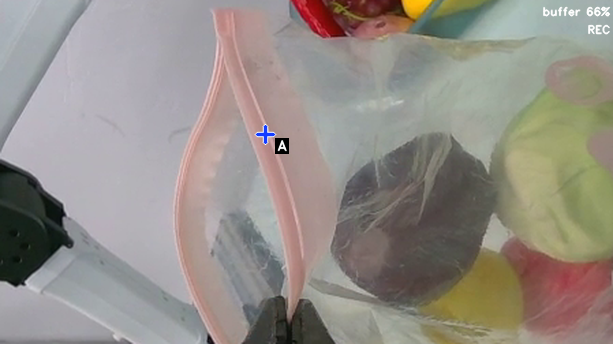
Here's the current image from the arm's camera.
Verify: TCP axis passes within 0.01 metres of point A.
nope
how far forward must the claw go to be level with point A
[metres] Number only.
0.034
